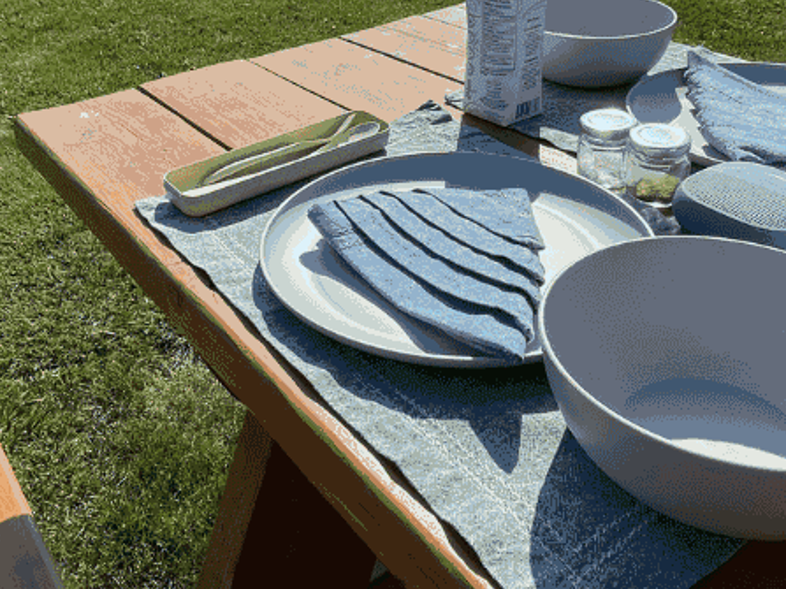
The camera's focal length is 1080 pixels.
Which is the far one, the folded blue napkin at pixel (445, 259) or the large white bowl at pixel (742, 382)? The folded blue napkin is further away.
